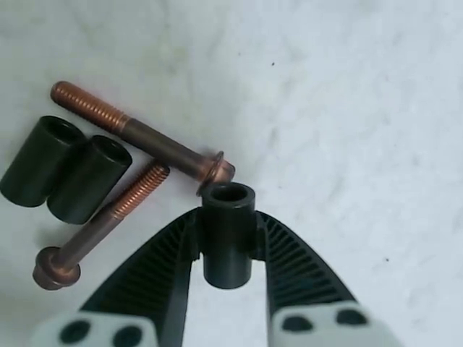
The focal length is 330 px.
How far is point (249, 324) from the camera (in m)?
0.168
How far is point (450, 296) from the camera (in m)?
0.166
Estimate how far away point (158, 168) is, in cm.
13.2
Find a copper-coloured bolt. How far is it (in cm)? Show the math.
Location: (56, 270)
Edges: (37, 283), (156, 187)
Apparent span = sqrt((156 - 37)^2 + (283 - 187)^2) = 153 px
Actual span ≈ 6.5 cm
Depth = focal length * actual span / apparent span = 330 * 6.5 / 153 = 14.0 cm
